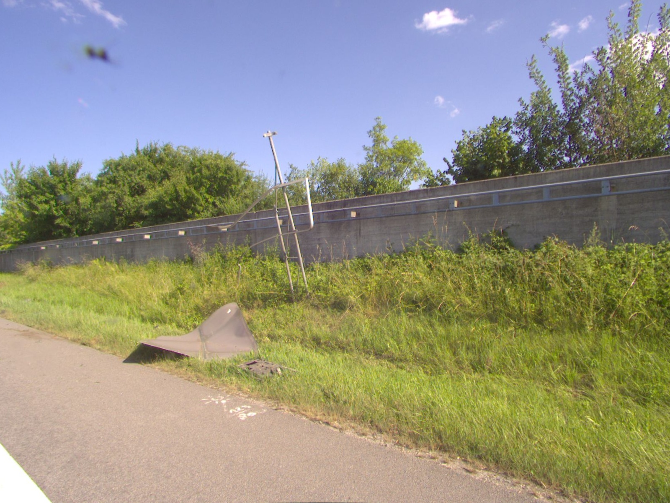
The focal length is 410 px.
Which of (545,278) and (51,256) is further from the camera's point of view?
(51,256)

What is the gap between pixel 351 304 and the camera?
8.13 m

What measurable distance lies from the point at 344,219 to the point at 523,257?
4350 mm

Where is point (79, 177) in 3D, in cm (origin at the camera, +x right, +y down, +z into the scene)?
(-1620, -453, 2549)

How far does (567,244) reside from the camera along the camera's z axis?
7.08 metres

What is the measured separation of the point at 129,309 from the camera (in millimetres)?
11868

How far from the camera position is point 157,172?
19.7 meters

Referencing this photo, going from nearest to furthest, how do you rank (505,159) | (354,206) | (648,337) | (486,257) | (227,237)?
(648,337) → (486,257) → (505,159) → (354,206) → (227,237)

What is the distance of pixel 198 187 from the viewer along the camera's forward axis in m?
16.3

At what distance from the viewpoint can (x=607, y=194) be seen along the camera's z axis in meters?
6.63

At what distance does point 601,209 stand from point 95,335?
9.29 m

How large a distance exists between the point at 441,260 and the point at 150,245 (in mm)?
12497

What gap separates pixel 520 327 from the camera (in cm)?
627

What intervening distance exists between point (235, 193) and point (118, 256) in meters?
6.26

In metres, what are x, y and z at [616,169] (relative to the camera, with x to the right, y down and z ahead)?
(4.53, -1.27, 6.84)

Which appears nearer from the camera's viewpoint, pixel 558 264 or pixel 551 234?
pixel 558 264

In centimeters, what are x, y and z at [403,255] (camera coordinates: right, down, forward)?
(145, 8, 873)

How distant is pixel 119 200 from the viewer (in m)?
19.5

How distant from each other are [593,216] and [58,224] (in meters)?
29.0

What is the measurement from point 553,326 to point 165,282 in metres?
10.7

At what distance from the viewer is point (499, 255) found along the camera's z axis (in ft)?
25.3

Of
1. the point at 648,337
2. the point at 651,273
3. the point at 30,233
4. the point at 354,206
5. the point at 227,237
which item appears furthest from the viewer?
the point at 30,233

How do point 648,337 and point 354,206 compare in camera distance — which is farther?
point 354,206
